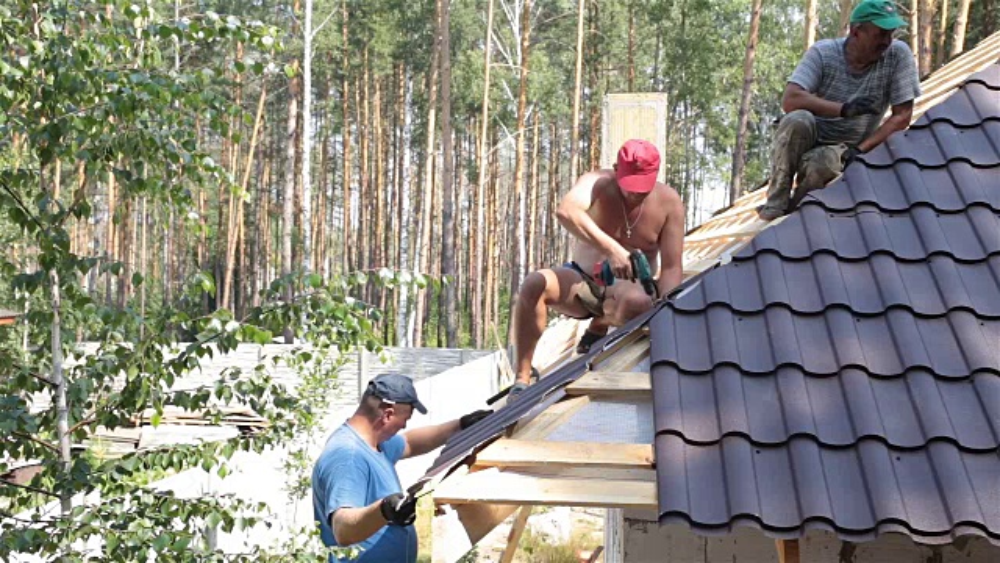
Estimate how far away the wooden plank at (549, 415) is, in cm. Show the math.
Edges: (510, 438), (589, 399)
True size ≈ 29.7 cm
Size in the image = √((589 - 510)² + (438 - 399)²) = 88 px
Focal length ≈ 1120 px
Depth = focal length × true size / size in the image = 1120 × 29.7 / 88 = 378.0 cm
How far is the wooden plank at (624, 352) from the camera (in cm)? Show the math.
Edges: (596, 370), (646, 334)
True size ≈ 22.1 cm
Size in the image = √((646 - 596)² + (370 - 334)²) = 62 px
Depth = focal length × true size / size in the image = 1120 × 22.1 / 62 = 399.2 cm
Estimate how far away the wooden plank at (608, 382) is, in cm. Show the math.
Edges: (566, 387), (651, 389)
True size ≈ 29.2 cm
Size in the image = √((651 - 566)² + (389 - 387)²) = 85 px
Depth = focal length × true size / size in the image = 1120 × 29.2 / 85 = 384.8 cm
